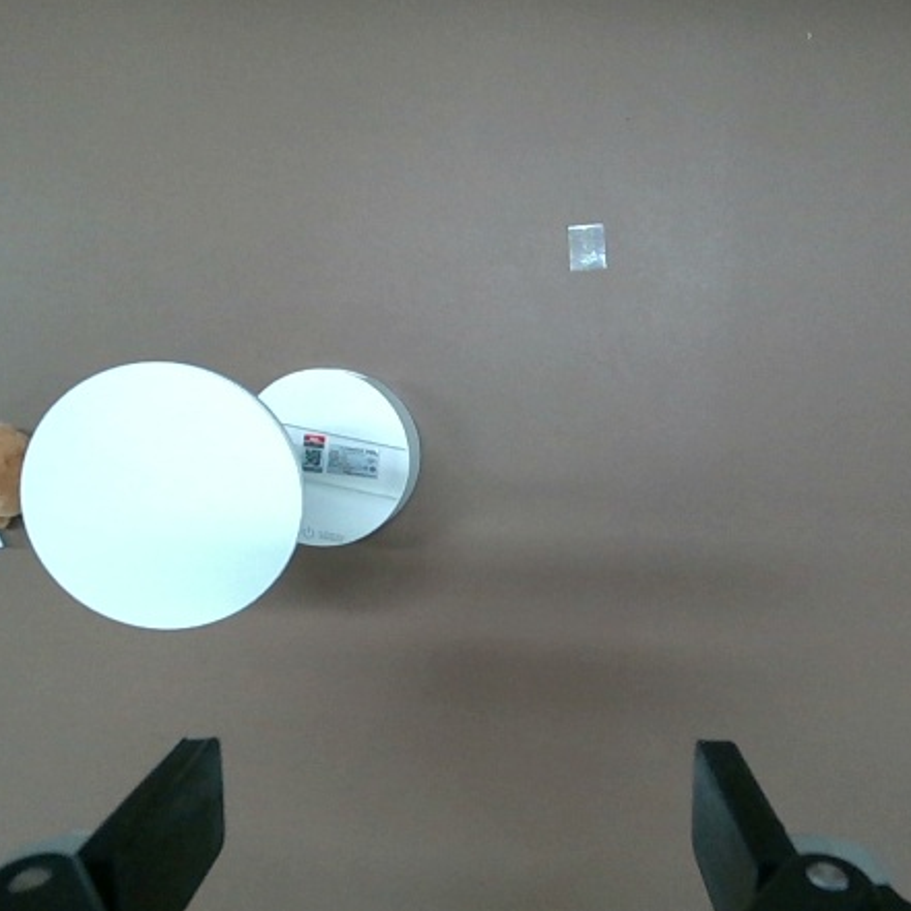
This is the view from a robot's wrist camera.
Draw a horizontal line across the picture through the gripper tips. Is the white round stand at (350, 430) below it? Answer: No
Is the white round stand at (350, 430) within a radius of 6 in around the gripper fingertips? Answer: No
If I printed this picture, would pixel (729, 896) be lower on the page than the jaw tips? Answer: Yes
